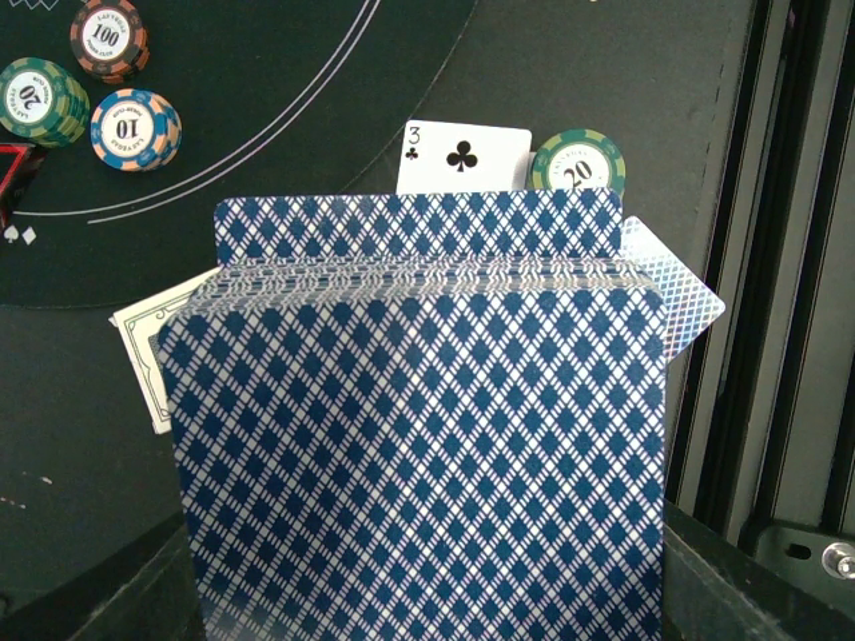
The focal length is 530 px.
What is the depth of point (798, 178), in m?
0.238
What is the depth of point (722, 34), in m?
0.243
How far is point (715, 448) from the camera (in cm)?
25.4
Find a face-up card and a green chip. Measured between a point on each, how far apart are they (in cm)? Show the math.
Face-up card: at (446, 156), depth ≈ 25.7 cm
Green chip: at (577, 159), depth ≈ 22.8 cm
Gap across the image ≈ 5.7 cm
Depth gap = 25.7 - 22.8 = 2.9 cm
Distance = sqrt(gap across the image^2 + depth gap^2) = sqrt(5.7^2 + 2.9^2) = 6.4 cm
